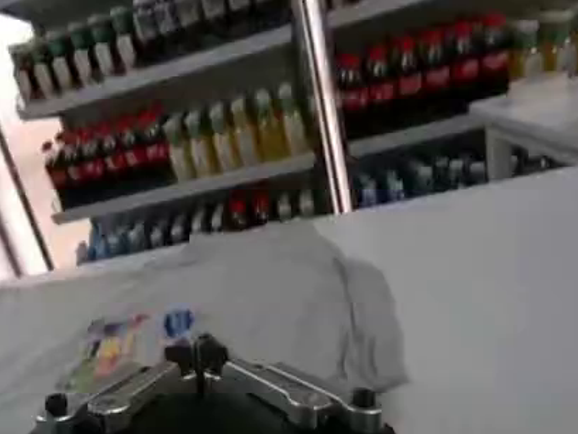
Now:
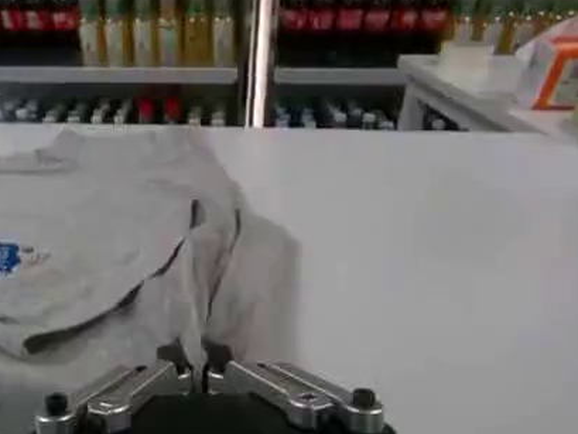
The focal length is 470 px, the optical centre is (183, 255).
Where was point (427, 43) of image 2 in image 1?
[496, 84]
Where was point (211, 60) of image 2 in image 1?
[287, 151]
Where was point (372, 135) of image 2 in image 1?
[451, 196]
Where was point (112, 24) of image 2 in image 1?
[196, 144]
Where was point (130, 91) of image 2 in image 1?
[221, 194]
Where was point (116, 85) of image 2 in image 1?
[208, 192]
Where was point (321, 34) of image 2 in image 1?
[385, 103]
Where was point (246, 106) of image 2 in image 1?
[330, 184]
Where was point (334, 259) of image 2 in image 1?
[431, 321]
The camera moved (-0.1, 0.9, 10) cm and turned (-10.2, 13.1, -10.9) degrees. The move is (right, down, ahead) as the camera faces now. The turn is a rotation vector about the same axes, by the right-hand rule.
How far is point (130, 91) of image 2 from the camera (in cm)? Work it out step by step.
Same point in image 1: (221, 194)
Lens distortion: small
Corrected for the turn = (221, 194) rotated by (10.2, -13.1, 10.9) degrees = (132, 104)
Shift in y = 104 − 91 = 13 px
Pixels from centre = 104 − 255 = -151 px
Depth = (focal length × move down − pixels from centre × move ahead) ÷ shift = (470 × 0.9 − (-151) × 10) ÷ 13 = (423 − (-1510)) ÷ 13 = 1933 ÷ 13 = 148.7 cm
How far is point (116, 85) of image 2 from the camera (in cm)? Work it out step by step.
Same point in image 1: (208, 192)
Lens distortion: small
Corrected for the turn = (208, 192) rotated by (10.2, -13.1, 10.9) degrees = (119, 98)
Shift in y = 98 − 85 = 13 px
Pixels from centre = 98 − 255 = -157 px
Depth = (focal length × move down − pixels from centre × move ahead) ÷ shift = (470 × 0.9 − (-157) × 10) ÷ 13 = (423 − (-1570)) ÷ 13 = 1993 ÷ 13 = 153.3 cm
